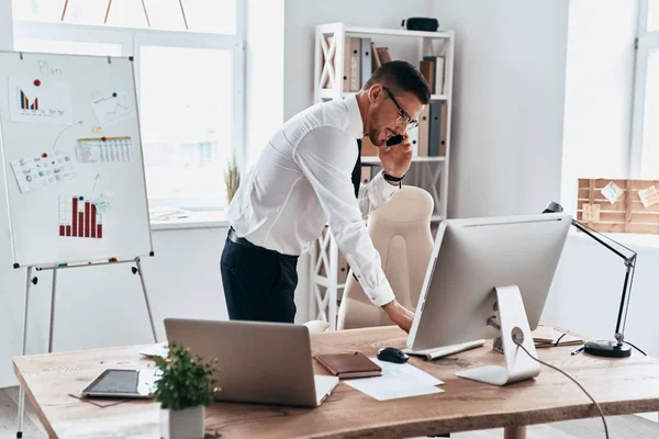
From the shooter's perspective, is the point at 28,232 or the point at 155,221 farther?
the point at 155,221

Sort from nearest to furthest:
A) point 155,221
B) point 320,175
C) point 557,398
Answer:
point 557,398
point 320,175
point 155,221

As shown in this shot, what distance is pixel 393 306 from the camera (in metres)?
2.35

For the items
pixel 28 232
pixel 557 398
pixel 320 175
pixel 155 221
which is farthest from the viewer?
pixel 155 221

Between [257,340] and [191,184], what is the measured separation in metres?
3.11

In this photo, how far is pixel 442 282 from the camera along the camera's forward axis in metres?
2.00

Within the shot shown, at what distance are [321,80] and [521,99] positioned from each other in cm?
105

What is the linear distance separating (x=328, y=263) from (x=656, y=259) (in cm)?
165

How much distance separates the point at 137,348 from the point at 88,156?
1.59 m

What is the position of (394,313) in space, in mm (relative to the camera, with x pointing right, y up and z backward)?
(182, -262, -2338)

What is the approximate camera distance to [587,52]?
13.2 feet

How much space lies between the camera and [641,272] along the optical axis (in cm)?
374

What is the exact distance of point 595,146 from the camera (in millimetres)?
4121

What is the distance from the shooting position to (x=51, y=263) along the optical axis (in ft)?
11.7

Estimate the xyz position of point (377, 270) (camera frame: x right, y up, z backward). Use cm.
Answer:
(13, -14, -236)

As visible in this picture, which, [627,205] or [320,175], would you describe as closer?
[320,175]

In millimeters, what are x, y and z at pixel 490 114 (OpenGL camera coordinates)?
(859, 560, -4480)

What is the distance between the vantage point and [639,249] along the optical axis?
12.3 ft

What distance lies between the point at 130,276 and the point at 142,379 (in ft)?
7.82

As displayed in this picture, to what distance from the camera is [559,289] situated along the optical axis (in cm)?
412

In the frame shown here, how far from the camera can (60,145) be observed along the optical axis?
3.59 m

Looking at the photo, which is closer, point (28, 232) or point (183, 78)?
point (28, 232)

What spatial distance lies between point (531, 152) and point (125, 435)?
119 inches
